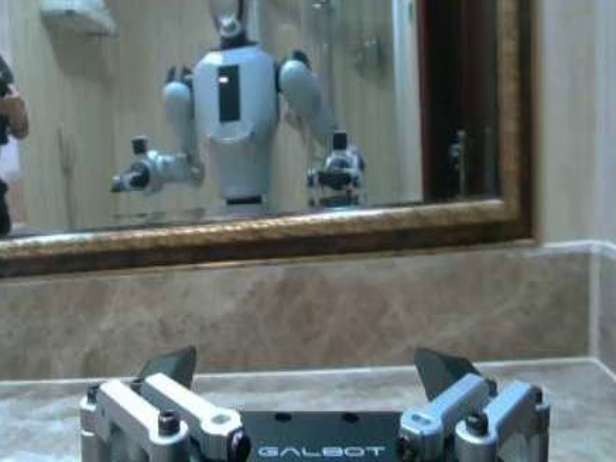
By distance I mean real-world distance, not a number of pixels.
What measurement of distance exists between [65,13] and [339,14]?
154.8 cm

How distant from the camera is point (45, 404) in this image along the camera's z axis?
649mm

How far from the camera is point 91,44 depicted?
2.727 m

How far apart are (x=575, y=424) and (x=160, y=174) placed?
1.258 meters

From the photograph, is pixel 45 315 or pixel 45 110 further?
pixel 45 110

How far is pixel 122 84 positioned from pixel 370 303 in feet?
8.194

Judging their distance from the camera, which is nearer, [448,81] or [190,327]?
[190,327]

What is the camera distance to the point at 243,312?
26.89 inches

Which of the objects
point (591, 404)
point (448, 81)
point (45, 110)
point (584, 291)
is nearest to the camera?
point (591, 404)

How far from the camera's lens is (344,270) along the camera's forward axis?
67.1 cm

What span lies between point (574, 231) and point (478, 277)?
14.0 centimetres

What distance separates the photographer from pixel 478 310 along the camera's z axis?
661 millimetres

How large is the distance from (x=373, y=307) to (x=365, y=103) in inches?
85.50

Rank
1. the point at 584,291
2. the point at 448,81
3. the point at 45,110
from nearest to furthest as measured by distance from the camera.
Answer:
1. the point at 584,291
2. the point at 448,81
3. the point at 45,110

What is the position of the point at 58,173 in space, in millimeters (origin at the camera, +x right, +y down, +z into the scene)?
(-1375, -239, 2438)

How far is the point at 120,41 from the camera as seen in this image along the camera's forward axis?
271.7cm

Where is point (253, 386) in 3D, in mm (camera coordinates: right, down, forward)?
(-78, 166, 655)

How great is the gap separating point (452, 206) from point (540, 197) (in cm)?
12.2

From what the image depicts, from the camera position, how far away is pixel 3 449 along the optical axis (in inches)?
22.00

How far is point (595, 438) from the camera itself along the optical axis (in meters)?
0.510

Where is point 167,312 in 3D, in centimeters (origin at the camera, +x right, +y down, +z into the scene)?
(-21.5, 9.3, 69.1)

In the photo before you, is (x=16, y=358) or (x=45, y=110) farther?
(x=45, y=110)

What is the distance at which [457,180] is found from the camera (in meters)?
1.641
